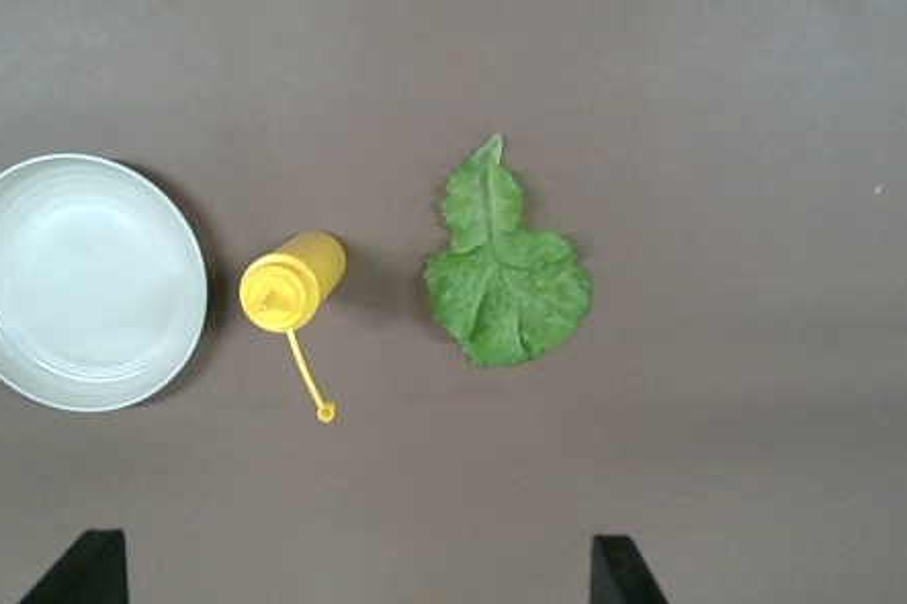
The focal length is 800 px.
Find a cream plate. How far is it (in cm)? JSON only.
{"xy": [78, 283], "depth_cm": 61.2}
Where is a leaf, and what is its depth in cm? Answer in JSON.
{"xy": [510, 283], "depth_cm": 58.5}
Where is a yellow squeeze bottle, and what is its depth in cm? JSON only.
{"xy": [287, 283], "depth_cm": 45.3}
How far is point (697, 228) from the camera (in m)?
0.590
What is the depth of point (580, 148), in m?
0.585
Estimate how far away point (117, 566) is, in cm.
14.6
